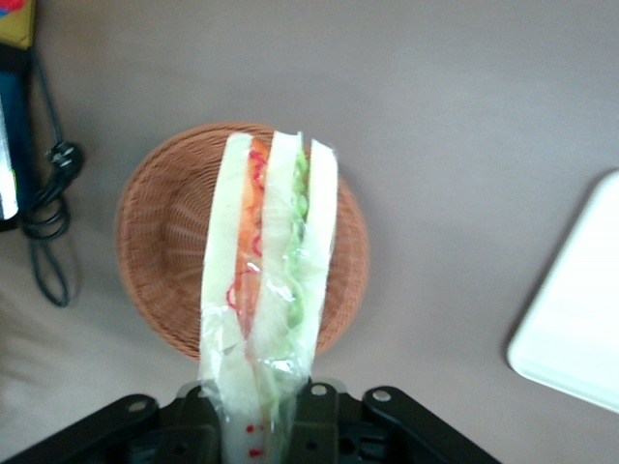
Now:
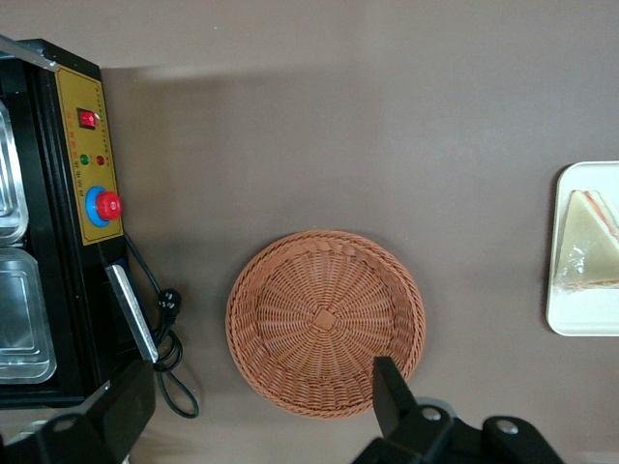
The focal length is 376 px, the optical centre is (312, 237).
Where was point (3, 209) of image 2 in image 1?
out of view
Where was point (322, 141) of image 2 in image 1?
[321, 18]
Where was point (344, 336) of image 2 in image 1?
hidden
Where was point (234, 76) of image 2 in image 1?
out of view
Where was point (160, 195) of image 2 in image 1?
[92, 15]
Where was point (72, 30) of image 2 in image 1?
out of view
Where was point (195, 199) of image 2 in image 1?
[137, 38]
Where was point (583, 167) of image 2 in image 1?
out of view
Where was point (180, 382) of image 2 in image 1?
[55, 260]
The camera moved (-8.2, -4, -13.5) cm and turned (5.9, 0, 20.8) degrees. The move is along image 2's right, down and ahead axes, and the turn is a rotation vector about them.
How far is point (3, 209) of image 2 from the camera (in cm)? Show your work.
Match in image 1: out of view, so can't triangulate
Depth by eye ≈ 46.5 cm
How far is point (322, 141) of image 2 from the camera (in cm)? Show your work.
Match in image 1: (321, 18)
Lens distortion: small
Corrected for the turn = (321, 18) rotated by (-5.9, 0, -20.8) degrees = (253, 77)
Shift in x = 253 - 322 = -69 px
Pixels from centre = 253 - 312 = -59 px
Depth = (focal length * move right - pixels from centre * move ahead) / shift = (376 * (-8.2) - (-59) * (-13.5)) / (-69) = (-3083.2 - 796.5) / (-69) = -3879.7 / (-69) = 56.2 cm
